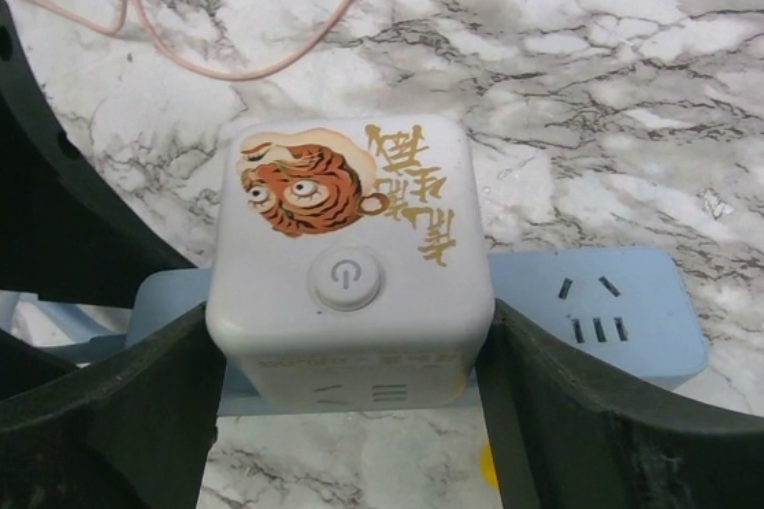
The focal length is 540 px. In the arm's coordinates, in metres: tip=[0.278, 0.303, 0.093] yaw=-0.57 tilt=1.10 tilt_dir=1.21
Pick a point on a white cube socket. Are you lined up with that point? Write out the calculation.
White cube socket: at (352, 300)
Where the gripper would land if lowered vertically: (352, 313)
Error right in the image ≈ 0.021 m
Error up in the image ≈ -0.001 m
Image right, in the arm's axes = (cos(yaw), sin(yaw)) = (cos(-0.57), sin(-0.57)) = (0.842, -0.540)
Image up, in the arm's axes = (-sin(yaw), cos(yaw)) = (0.540, 0.842)
Move = error right × image right + error up × image up = 0.021 × (0.842, -0.540) + (-0.001) × (0.540, 0.842) = (0.017, -0.012) m
Goal = tip + move = (0.278, 0.303) + (0.017, -0.012) = (0.295, 0.291) m
Distance to move = √(0.017² + (-0.012)²) = 0.021 m
Lined up (within 0.02 m)? 0.021 ≥ 0.02, so no
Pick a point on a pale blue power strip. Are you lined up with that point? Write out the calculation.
Pale blue power strip: at (618, 304)
Where the gripper would land if lowered vertically: (352, 313)
Error right in the image ≈ 0.068 m
Error up in the image ≈ 0.001 m
Image right, in the arm's axes = (cos(yaw), sin(yaw)) = (cos(-0.57), sin(-0.57)) = (0.842, -0.540)
Image up, in the arm's axes = (-sin(yaw), cos(yaw)) = (0.540, 0.842)
Move = error right × image right + error up × image up = 0.068 × (0.842, -0.540) + 0.001 × (0.540, 0.842) = (0.058, -0.036) m
Goal = tip + move = (0.278, 0.303) + (0.058, -0.036) = (0.336, 0.267) m
Distance to move = √(0.058² + (-0.036)²) = 0.068 m
Lined up (within 0.02 m)? 0.068 ≥ 0.02, so no
